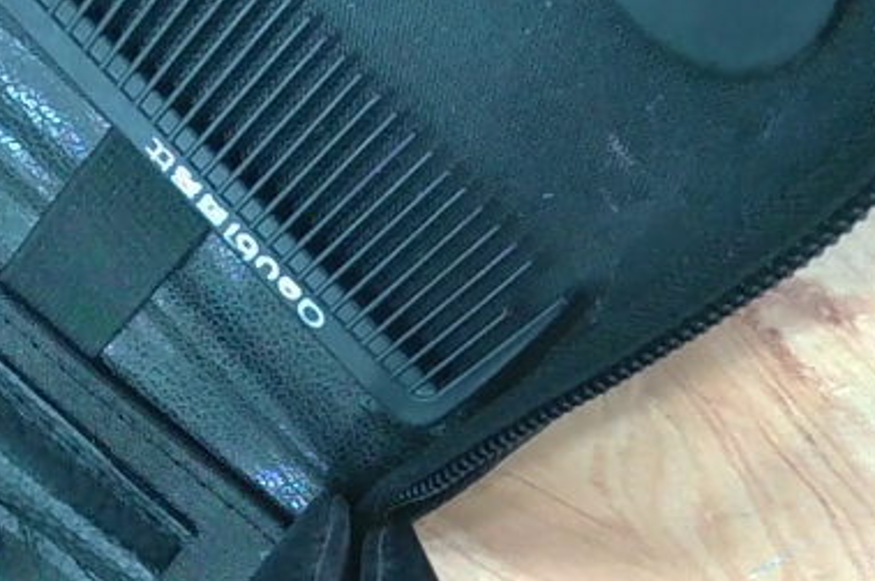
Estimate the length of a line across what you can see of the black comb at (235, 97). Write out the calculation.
Real size ≈ 2.8 cm
Endpoints: (160, 169), (319, 18)
Size in the image = √((319 − 160)² + (169 − 18)²) = 219 px
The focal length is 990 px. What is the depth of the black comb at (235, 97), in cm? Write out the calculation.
Depth = focal length × real size ÷ size in the image = 990 × 2.8 ÷ 219 = 12.7 cm
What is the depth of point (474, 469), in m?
0.137
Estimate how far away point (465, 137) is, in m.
0.118
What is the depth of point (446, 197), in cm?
12.2
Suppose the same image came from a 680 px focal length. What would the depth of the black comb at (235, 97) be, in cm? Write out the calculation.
Depth = focal length × real size ÷ size in the image = 680 × 2.8 ÷ 219 = 8.7 cm
